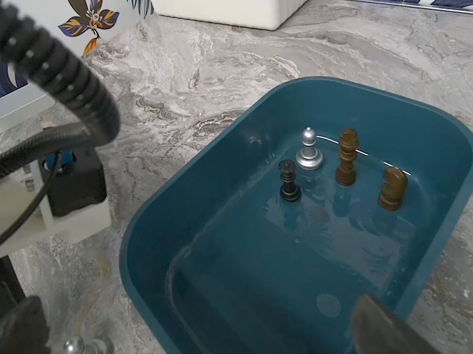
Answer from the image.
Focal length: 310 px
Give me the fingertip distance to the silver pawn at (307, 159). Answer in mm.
233
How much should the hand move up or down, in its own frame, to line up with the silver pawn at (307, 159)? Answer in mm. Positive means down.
67
